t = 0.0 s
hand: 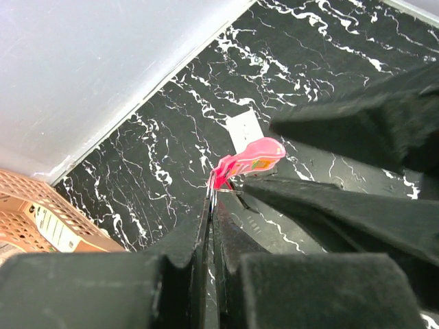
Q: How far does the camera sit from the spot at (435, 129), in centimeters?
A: 9.8 centimetres.
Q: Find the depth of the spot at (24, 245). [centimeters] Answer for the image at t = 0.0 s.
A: 49.0 centimetres.
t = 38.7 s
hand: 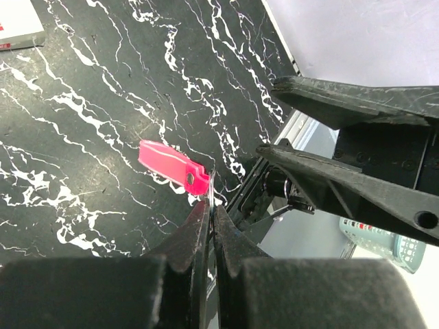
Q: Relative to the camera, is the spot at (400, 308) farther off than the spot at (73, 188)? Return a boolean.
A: False
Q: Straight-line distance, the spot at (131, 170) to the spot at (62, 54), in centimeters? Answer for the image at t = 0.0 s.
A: 24.6 centimetres.
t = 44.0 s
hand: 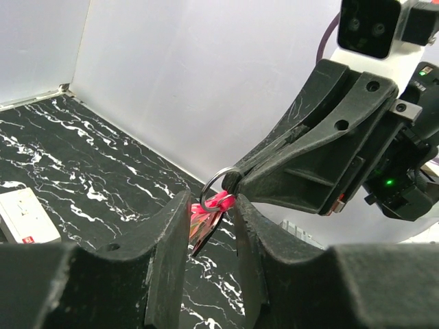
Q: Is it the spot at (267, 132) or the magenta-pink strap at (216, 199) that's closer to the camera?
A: The magenta-pink strap at (216, 199).
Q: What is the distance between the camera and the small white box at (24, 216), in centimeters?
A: 40.1 centimetres.
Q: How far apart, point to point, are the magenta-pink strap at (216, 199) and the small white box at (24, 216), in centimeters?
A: 38.0 centimetres.
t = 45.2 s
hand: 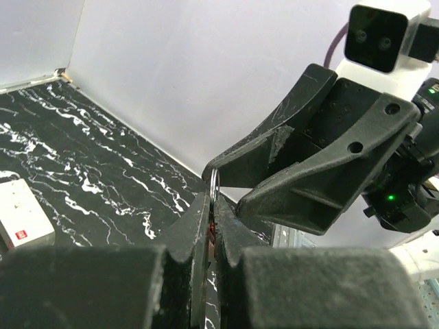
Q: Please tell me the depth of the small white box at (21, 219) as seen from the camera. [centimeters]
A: 38.5 centimetres.
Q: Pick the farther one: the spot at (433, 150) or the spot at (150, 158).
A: The spot at (150, 158).
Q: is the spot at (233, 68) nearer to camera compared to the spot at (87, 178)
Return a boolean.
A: False
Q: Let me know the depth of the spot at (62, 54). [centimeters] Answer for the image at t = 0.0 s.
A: 46.9 centimetres.
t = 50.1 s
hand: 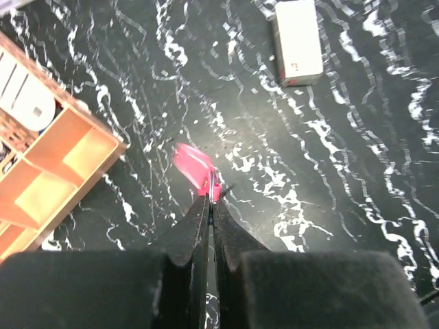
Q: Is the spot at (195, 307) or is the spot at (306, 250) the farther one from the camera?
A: The spot at (306, 250).
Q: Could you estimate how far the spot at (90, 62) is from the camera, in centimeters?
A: 40.8 centimetres.
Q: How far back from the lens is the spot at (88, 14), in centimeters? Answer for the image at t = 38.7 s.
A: 33.1 centimetres.
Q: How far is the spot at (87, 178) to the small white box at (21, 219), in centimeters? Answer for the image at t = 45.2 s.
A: 16.6 centimetres.
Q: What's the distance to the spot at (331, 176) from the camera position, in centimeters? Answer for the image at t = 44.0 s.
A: 18.7 centimetres.
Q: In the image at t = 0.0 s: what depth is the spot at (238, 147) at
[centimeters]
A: 46.4 centimetres.
